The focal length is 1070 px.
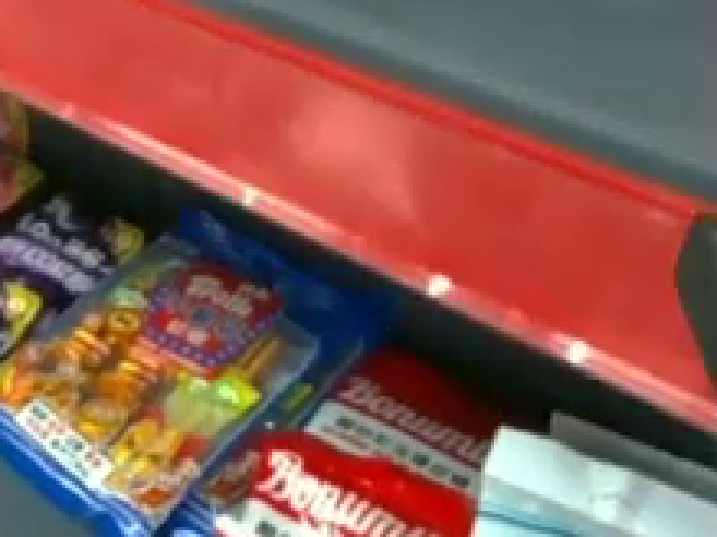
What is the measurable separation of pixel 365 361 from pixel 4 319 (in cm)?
24.8

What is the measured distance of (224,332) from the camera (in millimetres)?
696

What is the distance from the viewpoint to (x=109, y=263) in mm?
769

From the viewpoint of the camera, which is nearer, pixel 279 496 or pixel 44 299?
pixel 279 496

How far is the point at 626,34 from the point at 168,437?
0.438m

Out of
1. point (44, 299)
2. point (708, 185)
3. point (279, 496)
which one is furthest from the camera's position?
point (44, 299)

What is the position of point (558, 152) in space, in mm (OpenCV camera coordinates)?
(39, -23, 226)

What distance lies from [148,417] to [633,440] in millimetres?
298

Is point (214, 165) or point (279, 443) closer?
point (214, 165)

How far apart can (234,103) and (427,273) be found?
61 millimetres

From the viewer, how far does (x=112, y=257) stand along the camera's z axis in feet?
2.531

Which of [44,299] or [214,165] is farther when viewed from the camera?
[44,299]

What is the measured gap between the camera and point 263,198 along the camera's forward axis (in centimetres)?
25.2

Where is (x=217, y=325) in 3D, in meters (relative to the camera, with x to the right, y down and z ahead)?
(-0.094, 0.038, 0.700)

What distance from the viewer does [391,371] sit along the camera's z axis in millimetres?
723

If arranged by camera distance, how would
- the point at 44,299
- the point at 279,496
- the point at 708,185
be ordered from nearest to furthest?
1. the point at 708,185
2. the point at 279,496
3. the point at 44,299

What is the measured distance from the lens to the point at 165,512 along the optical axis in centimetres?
59.8

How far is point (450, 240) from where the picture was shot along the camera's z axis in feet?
0.764

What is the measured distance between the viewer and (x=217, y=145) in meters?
0.255

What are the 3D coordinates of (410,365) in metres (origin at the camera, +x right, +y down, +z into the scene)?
(0.032, 0.065, 0.733)

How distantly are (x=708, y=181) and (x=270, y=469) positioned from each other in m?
0.431

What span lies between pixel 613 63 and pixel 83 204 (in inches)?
24.57

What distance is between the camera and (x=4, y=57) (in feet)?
0.916
